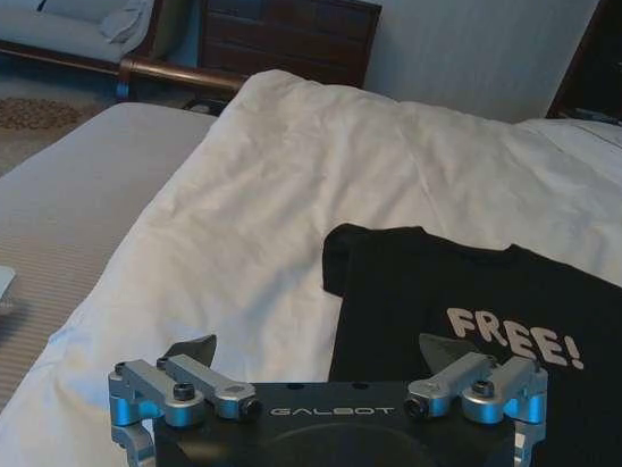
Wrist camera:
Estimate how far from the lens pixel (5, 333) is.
Approximately 617 mm.
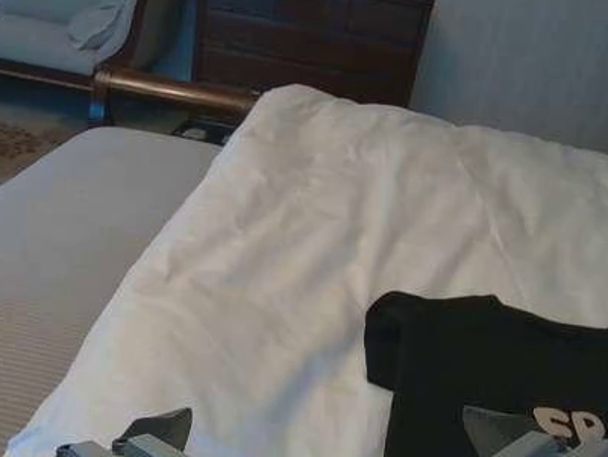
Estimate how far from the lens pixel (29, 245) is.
Approximately 1039 mm.
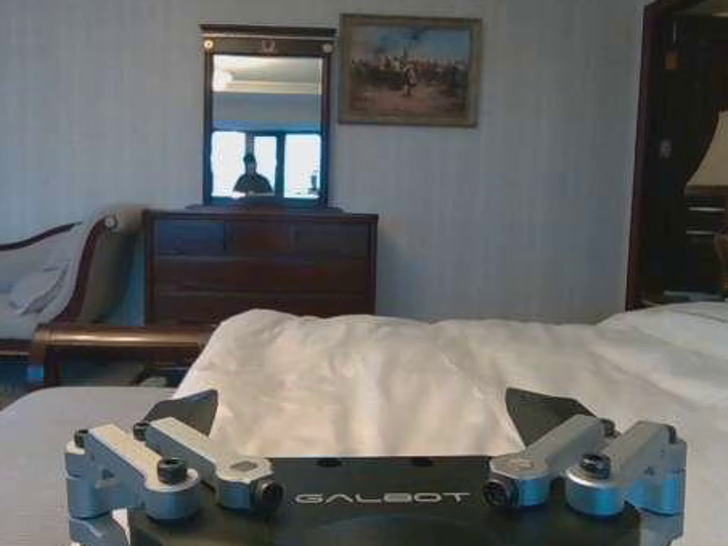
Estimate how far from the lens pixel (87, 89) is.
Approximately 3386 mm.
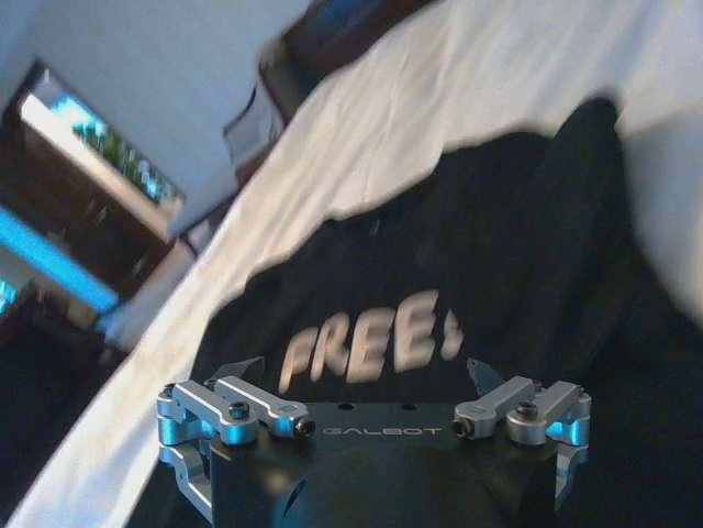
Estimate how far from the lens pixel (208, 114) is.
Approximately 3823 mm.
